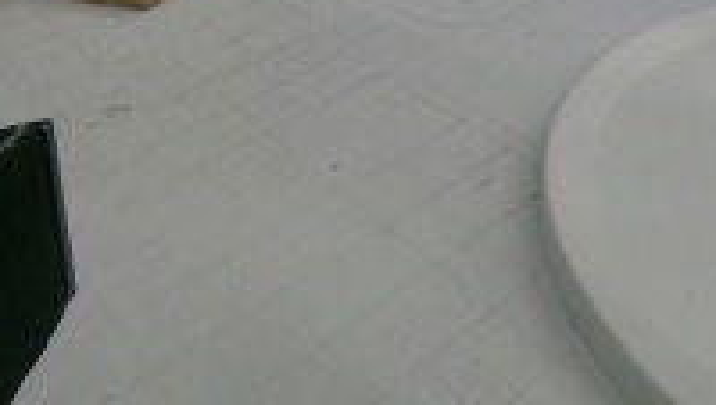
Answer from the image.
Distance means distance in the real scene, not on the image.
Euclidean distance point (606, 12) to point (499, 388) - 6.8 inches.
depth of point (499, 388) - 6.7 inches.
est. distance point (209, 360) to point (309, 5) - 6.8 inches.
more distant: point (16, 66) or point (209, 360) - Point (16, 66).
